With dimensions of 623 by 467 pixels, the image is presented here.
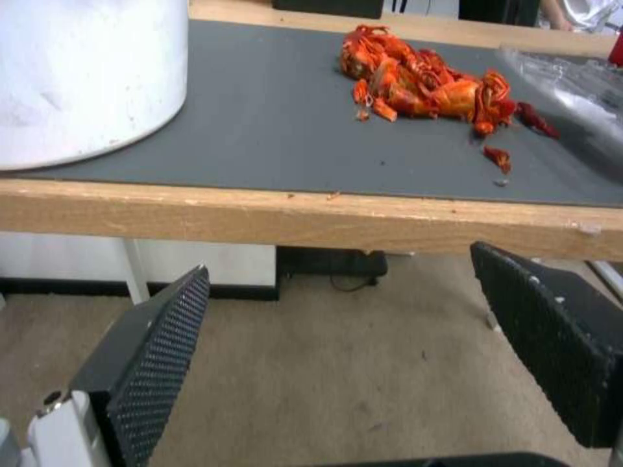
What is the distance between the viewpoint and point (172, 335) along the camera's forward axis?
0.299 feet

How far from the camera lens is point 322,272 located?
3.947 ft

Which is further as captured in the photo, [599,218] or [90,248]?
[90,248]

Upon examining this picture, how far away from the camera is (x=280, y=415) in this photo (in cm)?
86.1

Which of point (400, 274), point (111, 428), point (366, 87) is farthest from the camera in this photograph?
point (400, 274)

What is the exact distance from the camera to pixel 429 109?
28.6 cm

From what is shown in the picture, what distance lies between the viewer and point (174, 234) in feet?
0.63

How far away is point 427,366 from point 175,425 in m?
0.75

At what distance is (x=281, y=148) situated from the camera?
23.3cm

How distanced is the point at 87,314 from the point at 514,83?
1.25m

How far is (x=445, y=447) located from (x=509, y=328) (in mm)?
903

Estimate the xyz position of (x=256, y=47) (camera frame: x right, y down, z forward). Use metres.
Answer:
(-0.068, -0.190, 0.408)

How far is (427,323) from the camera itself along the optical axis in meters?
1.12

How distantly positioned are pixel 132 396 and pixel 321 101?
267 millimetres

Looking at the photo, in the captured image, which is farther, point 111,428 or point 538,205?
point 538,205

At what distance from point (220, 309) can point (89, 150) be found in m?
0.94

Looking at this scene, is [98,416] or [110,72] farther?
[110,72]

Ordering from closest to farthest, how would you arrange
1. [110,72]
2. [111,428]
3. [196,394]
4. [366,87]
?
[111,428], [110,72], [366,87], [196,394]

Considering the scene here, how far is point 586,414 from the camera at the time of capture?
7.1 centimetres

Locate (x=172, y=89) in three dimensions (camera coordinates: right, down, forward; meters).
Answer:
(-0.101, -0.086, 0.234)

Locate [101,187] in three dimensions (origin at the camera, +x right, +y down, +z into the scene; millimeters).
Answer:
(-122, -24, 186)

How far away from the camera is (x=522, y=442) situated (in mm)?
877

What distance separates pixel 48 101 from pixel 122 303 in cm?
108.0
